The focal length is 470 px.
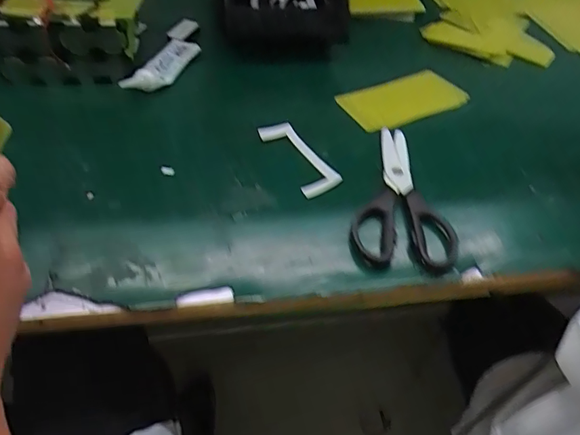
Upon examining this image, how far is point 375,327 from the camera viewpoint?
0.87 m

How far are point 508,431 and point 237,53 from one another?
20.82 inches

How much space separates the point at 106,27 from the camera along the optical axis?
0.46 m

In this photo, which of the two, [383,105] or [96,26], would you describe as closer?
[96,26]

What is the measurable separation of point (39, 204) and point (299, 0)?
0.47 metres

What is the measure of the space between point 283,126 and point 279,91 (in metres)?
0.23

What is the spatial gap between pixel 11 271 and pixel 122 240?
156 millimetres

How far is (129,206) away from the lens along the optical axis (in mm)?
406

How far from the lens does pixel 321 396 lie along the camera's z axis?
92.7cm

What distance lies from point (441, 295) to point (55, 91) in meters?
0.44

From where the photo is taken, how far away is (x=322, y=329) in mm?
874

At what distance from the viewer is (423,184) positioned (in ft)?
1.47

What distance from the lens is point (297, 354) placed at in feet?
2.96

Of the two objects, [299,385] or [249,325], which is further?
[299,385]

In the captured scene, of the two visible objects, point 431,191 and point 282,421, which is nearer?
point 431,191

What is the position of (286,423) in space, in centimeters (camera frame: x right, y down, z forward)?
(-0.6, 40.9, 94.2)

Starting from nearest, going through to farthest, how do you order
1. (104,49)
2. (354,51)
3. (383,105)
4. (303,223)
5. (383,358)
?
(303,223)
(104,49)
(383,105)
(354,51)
(383,358)

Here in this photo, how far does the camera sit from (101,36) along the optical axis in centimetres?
46.3

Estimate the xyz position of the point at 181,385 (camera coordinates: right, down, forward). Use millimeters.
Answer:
(-208, 322, 906)

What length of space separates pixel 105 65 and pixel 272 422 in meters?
0.74

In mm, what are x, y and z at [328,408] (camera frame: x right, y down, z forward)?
(75, 376, 931)

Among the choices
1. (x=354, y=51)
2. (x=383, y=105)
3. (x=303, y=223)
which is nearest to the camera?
(x=303, y=223)

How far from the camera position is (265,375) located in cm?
92.2
